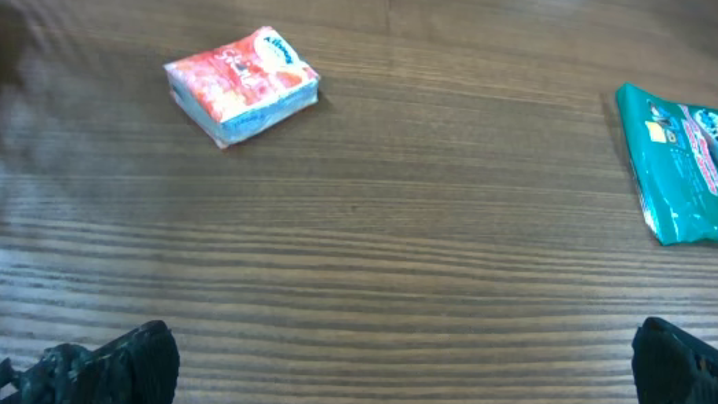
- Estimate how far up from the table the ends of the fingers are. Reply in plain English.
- To bring its tips level with the table, the hand must descend 13.5 cm.
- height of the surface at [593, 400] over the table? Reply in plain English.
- Measured up from the table, the surface at [593, 400] is at 0.0 cm.
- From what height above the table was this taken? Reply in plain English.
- The lens's height over the table is 23.1 cm.
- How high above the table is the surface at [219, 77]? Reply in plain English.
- Relative to the table, the height of the surface at [219, 77] is 2.9 cm.
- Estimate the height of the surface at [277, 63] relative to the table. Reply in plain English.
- Relative to the table, the height of the surface at [277, 63] is 2.8 cm.
